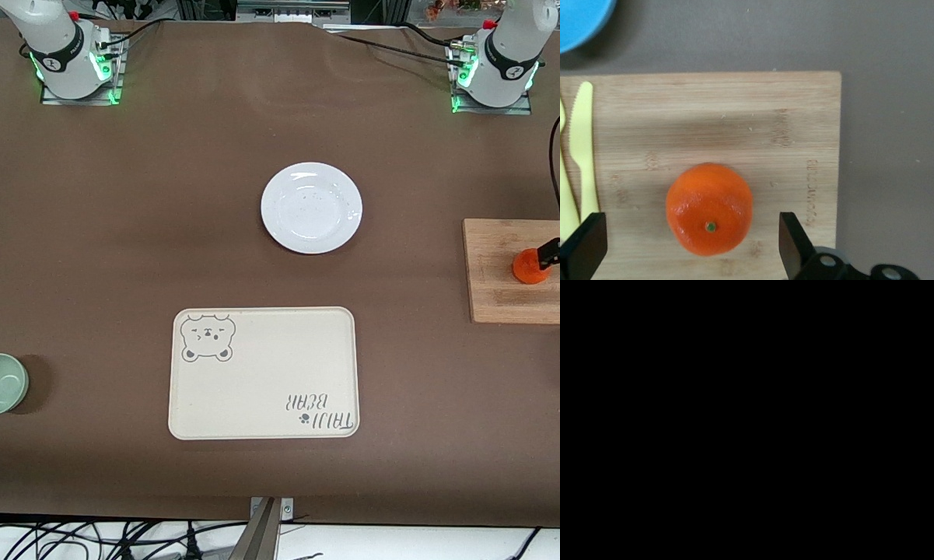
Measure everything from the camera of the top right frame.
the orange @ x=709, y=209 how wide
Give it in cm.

I'd say 7.1 cm.

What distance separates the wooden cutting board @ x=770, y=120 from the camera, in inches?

10.8 in, roughly.

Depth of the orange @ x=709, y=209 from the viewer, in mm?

Roughly 227 mm.

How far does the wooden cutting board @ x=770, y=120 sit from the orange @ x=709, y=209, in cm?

roughly 10.0 cm

